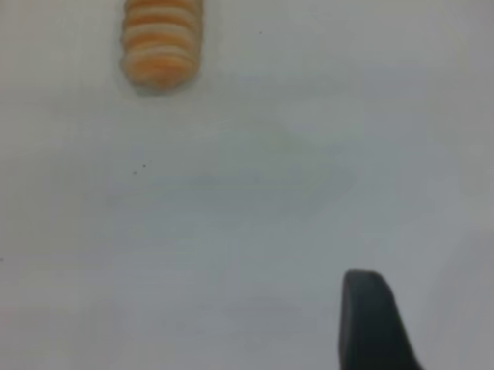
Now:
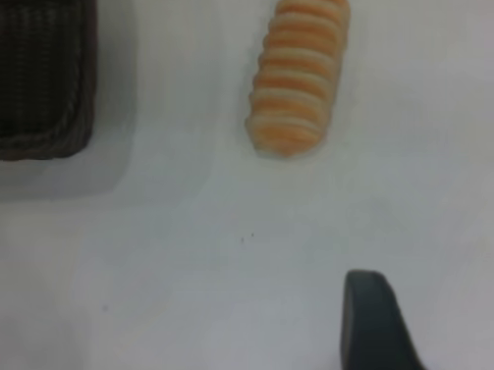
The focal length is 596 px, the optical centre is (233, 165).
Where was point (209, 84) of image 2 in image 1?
[83, 41]
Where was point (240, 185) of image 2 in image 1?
[127, 125]
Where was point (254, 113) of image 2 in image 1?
[128, 52]
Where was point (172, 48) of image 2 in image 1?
[42, 15]
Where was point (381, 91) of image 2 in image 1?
[245, 27]
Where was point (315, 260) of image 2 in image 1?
[208, 177]
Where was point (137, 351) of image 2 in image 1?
[44, 291]
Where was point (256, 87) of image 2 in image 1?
[126, 29]
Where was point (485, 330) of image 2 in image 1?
[368, 207]
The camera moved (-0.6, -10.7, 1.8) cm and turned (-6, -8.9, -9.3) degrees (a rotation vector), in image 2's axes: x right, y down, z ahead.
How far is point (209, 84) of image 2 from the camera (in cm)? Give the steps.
Match in image 1: (83, 41)
Lens distortion: small
Without the rotation = (83, 41) rotated by (6, 8.9, 9.3) degrees = (202, -37)
Parallax in y = -37 − 84 = -121 px
Pixels from centre = -37 − 165 = -202 px
Depth = (focal length × move down − pixels from centre × move ahead) ÷ parallax = (596 × (-10.7) − (-202) × 1.8) ÷ (-121) = (-6377.2 − (-363.6)) ÷ (-121) = -6013.6 ÷ (-121) = 49.7 cm
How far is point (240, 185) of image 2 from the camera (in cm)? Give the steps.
Match in image 1: (127, 125)
Lens distortion: small
Without the rotation = (127, 125) rotated by (6, 8.9, 9.3) degrees = (232, 54)
Parallax in y = 54 − 185 = -131 px
Pixels from centre = 54 − 165 = -111 px
Depth = (focal length × move down − pixels from centre × move ahead) ÷ parallax = (596 × (-10.7) − (-111) × 1.8) ÷ (-131) = (-6377.2 − (-199.8)) ÷ (-131) = -6177.4 ÷ (-131) = 47.2 cm
